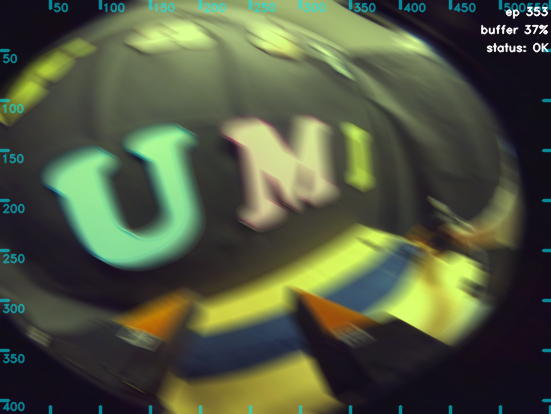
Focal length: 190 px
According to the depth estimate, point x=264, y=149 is 45.0 centimetres from the camera.
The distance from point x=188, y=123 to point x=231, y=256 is 39.7 centimetres.
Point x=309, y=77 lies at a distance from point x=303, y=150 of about 34.7 centimetres.
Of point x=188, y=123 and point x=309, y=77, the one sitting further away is point x=309, y=77.
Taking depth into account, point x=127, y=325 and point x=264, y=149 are 46.8 centimetres apart.
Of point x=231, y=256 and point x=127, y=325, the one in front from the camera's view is point x=127, y=325.
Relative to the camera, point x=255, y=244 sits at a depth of 51.3 centimetres.
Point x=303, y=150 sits 52.2 centimetres from the camera.
